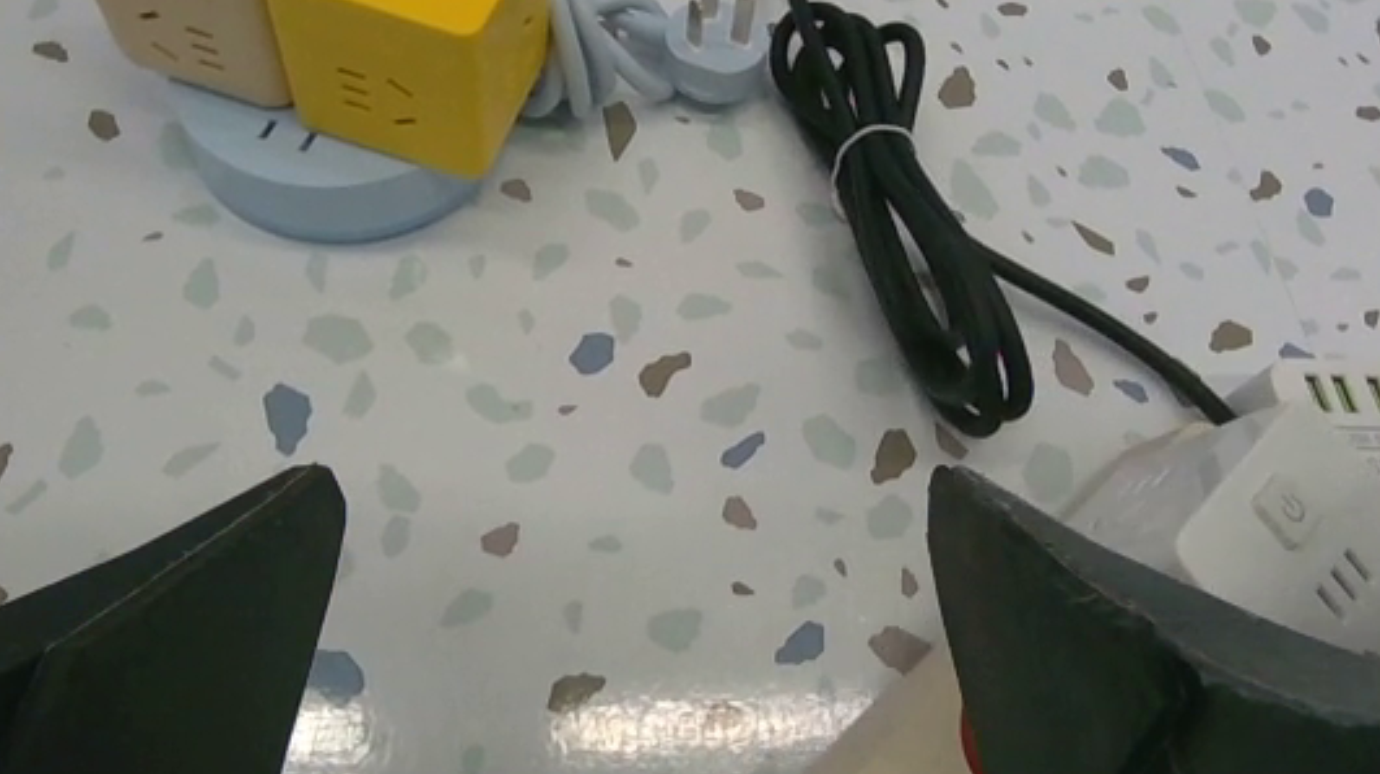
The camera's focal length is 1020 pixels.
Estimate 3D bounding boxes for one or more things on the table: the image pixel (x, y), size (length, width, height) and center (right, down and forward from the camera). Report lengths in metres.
light blue round base: [268, 170], [0.092, 0.028, 0.029], [-0.115, -0.060, 0.301] m

